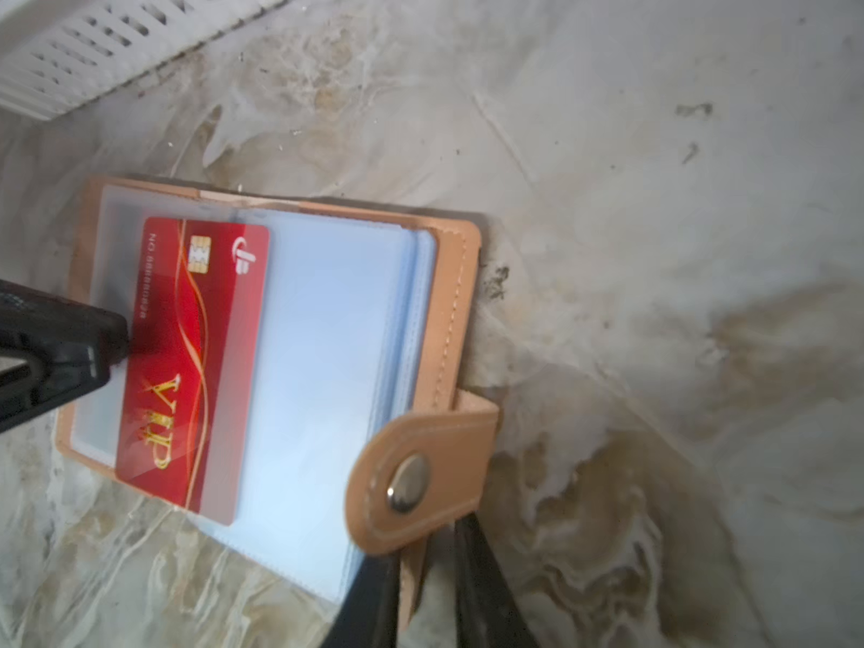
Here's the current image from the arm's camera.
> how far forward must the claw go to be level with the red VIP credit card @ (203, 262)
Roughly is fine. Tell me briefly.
Around 47 mm to go.
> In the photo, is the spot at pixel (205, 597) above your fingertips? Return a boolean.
False.
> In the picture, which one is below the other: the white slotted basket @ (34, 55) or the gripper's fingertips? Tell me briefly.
The gripper's fingertips appear below the white slotted basket @ (34, 55) in the picture.
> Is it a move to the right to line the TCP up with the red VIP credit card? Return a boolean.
false
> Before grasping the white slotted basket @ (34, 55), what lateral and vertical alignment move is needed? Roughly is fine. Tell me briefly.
Move 135 mm to the left and 109 mm up.
